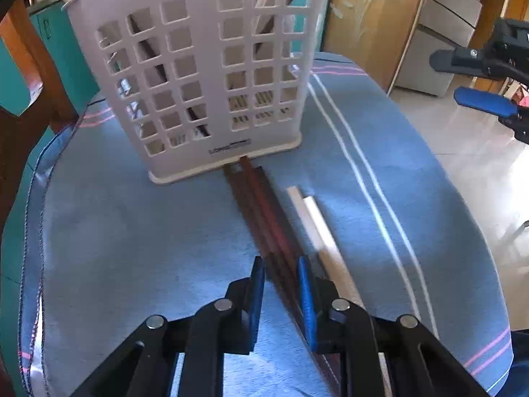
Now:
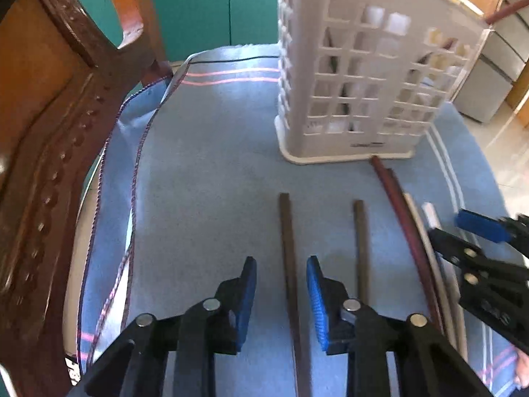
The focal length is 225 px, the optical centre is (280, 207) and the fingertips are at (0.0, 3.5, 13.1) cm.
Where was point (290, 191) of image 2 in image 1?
[159, 214]
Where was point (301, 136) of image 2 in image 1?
[149, 158]
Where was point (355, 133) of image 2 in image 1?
[204, 139]
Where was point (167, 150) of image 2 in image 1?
[62, 196]
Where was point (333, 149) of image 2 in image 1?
[192, 161]
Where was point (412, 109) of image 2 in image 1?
[258, 91]
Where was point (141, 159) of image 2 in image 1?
[44, 207]
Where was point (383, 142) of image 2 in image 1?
[246, 139]
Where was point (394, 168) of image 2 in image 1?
[268, 165]
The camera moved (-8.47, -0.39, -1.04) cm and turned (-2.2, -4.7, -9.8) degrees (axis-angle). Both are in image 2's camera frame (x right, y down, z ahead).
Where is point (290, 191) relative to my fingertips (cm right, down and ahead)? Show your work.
In image 1: (159, 214)
Lens distortion: too large to triangulate
Estimated depth ≈ 15.9 cm
Right of the camera = (x - centre x) · depth / focal length = (290 - 280) · 15.9 / 225 = 0.7 cm
Down from the camera = (y - centre y) · depth / focal length = (191 - 207) · 15.9 / 225 = -1.1 cm
Offset = (right, down, depth) - fingertips = (0.7, -1.1, 15.9) - (0.0, 3.5, 13.1) = (0.7, -4.6, 2.8) cm
Between the fingers? no
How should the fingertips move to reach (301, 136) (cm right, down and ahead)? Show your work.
In image 1: (149, 158)
Lens distortion: too large to triangulate
Estimated depth ≈ 14.8 cm
Right of the camera ≈ 1.5 cm
Down from the camera ≈ -4.8 cm
Offset = (right, down, depth) - fingertips = (1.5, -4.8, 14.8) - (0.0, 3.5, 13.1) = (1.5, -8.3, 1.7) cm
Between the fingers? no
